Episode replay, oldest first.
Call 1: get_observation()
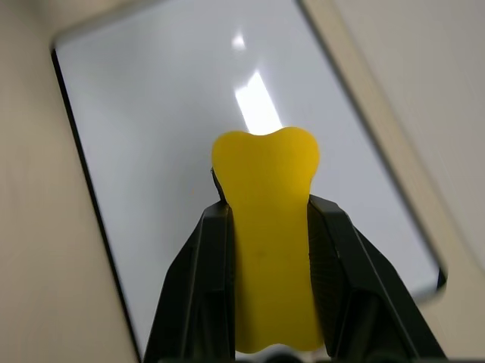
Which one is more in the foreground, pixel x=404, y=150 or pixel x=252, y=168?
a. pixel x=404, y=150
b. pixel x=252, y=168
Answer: b
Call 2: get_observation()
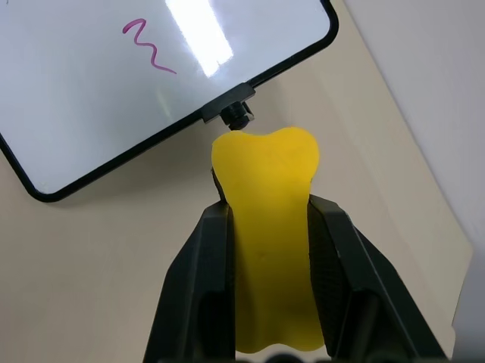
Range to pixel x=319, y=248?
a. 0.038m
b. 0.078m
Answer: b
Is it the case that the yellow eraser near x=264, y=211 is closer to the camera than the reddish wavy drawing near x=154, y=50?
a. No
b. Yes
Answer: b
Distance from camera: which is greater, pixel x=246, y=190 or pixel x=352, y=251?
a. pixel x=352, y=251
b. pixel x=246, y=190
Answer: b
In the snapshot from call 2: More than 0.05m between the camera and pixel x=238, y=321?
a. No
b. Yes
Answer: b
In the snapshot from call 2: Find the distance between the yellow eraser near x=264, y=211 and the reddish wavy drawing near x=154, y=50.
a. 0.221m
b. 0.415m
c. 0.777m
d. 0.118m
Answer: d
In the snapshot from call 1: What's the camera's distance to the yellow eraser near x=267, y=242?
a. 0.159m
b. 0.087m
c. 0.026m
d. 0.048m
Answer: b
